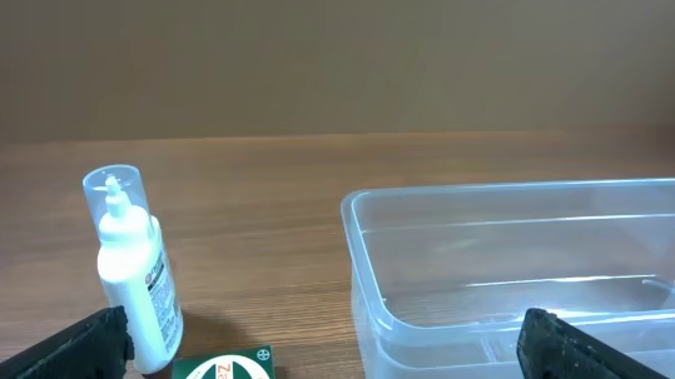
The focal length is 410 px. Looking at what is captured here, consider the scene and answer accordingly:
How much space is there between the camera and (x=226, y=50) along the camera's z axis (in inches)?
21.01

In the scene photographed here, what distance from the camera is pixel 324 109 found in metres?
0.601

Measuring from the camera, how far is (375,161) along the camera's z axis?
0.548 metres

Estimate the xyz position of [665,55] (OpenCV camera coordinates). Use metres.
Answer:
(0.517, -0.212, 0.646)

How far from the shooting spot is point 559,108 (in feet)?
2.185

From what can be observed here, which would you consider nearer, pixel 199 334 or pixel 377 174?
pixel 199 334

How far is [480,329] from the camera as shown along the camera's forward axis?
0.188 meters

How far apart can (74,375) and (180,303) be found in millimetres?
265

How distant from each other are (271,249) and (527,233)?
0.223 m

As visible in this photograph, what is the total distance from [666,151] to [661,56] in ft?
0.521

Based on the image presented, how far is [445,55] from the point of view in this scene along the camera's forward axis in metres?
0.586

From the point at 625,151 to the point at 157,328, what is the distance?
661mm

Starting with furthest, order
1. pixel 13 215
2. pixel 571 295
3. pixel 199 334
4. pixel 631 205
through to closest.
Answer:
pixel 13 215
pixel 571 295
pixel 631 205
pixel 199 334

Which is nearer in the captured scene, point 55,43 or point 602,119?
point 55,43

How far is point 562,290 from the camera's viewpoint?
35.4 centimetres

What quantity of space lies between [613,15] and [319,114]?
45.2 cm

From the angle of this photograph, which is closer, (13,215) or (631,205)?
(631,205)

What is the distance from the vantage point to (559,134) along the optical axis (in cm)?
65.5

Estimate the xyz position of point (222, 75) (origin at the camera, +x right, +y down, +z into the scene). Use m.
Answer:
(-0.158, -0.156, 0.550)

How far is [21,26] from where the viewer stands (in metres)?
0.479

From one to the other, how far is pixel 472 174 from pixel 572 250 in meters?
0.202

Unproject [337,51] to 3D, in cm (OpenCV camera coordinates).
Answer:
(-0.1, -19.0, 55.8)

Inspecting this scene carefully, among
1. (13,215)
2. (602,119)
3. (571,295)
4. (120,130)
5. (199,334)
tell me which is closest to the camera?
(199,334)
